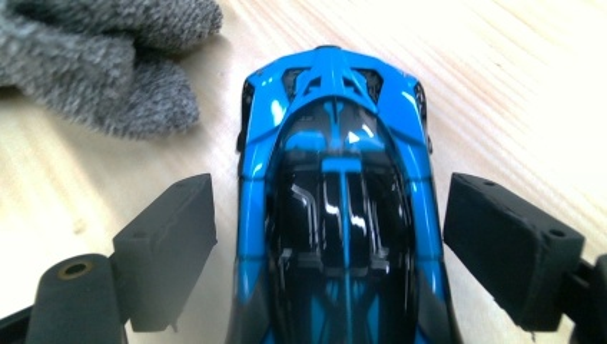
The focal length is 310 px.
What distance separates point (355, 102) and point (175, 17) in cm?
8.1

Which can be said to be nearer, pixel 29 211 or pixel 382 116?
pixel 382 116

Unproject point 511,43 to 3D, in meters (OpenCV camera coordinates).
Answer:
(0.103, -0.063, 0.152)

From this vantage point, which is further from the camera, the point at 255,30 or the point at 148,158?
the point at 255,30

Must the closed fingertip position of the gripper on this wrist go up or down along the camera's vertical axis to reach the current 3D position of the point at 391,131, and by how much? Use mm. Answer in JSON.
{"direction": "up", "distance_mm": 18}

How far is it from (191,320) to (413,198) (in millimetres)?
84

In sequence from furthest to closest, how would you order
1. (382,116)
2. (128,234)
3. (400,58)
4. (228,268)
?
1. (400,58)
2. (228,268)
3. (382,116)
4. (128,234)

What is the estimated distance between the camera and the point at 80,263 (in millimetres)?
58

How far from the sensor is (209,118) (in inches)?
5.33

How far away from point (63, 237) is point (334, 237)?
10.7 cm

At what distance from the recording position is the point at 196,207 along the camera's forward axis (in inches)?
3.15

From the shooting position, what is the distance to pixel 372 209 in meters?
0.079

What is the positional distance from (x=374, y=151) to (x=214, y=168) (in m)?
0.069

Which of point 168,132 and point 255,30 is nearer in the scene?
point 168,132

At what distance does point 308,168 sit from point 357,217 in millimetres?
18

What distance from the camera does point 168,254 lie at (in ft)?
0.215

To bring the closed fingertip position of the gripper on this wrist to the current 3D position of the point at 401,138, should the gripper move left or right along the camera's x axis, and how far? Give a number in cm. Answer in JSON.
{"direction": "right", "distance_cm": 2.0}

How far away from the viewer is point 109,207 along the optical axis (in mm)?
121

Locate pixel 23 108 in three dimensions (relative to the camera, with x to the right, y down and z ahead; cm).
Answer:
(-12.4, -2.8, 13.8)

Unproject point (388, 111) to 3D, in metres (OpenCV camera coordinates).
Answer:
(0.026, -0.018, 0.093)

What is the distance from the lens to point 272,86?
0.098 metres

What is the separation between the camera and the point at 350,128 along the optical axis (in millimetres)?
90

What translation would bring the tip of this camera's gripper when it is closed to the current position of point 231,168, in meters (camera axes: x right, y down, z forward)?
(-0.038, -0.008, 0.015)

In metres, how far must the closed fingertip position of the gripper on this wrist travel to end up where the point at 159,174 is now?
0.069

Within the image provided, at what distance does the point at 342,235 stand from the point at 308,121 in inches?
1.38

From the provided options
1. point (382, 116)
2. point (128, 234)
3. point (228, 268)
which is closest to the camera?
point (128, 234)

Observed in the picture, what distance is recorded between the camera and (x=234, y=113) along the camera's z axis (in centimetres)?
13.6
